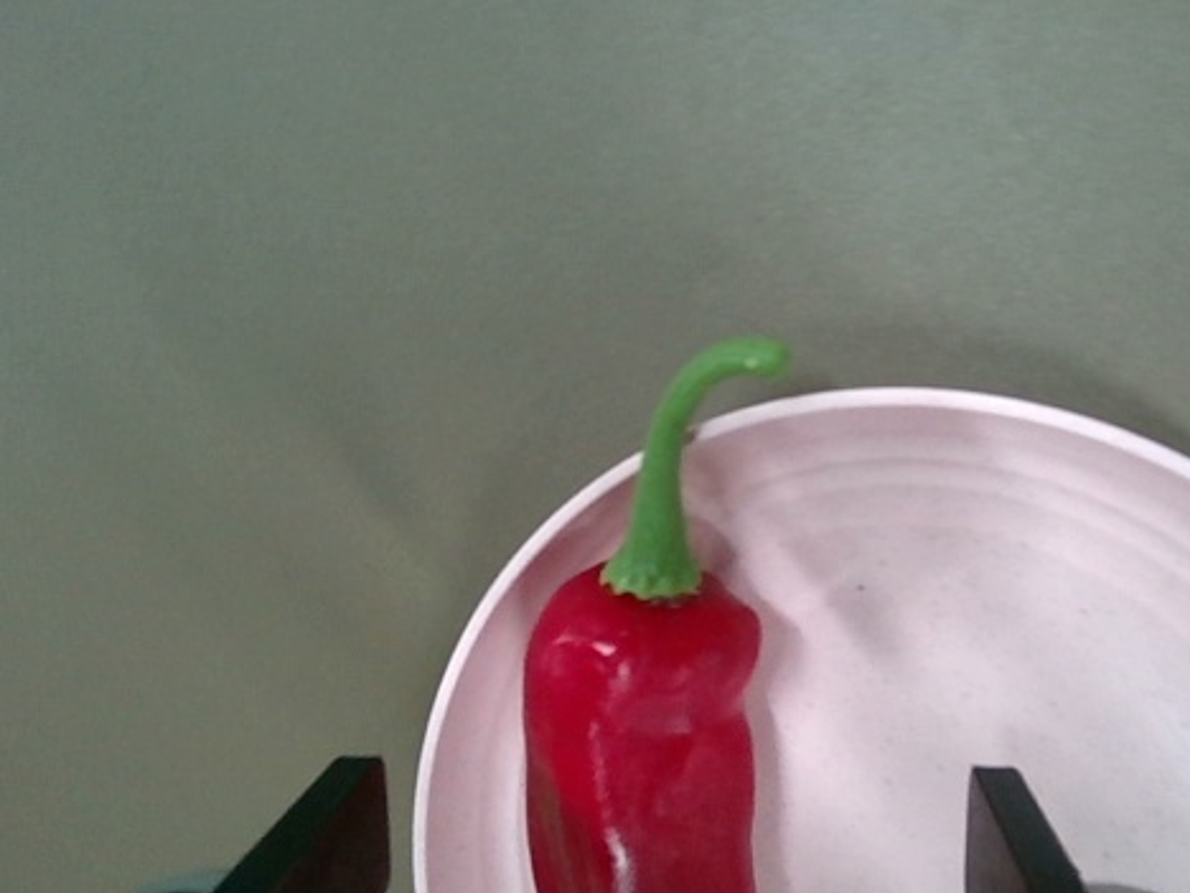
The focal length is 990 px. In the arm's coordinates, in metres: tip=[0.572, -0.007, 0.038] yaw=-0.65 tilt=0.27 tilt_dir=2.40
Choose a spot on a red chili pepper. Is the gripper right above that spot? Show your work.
Red chili pepper: at (644, 805)
Where the gripper would land: (694, 800)
Gap right in the image ≈ -0.008 m
Gap up in the image ≈ 0.000 m
Image right, in the arm's axes = (cos(yaw), sin(yaw)) = (cos(-0.65), sin(-0.65)) = (0.796, -0.605)
Image up, in the arm's axes = (-sin(yaw), cos(yaw)) = (0.605, 0.796)
Move = gap right × image right + gap up × image up = -0.008 × (0.796, -0.605) + 0.000 × (0.605, 0.796) = (-0.006, 0.005) m
New position = tip + move = (0.572, -0.007) + (-0.006, 0.005) = (0.566, -0.002) m
Distance to move = √((-0.006)² + 0.005²) = 0.008 m
Lined up (within 0.02 m)? 0.008 < 0.02, so yes
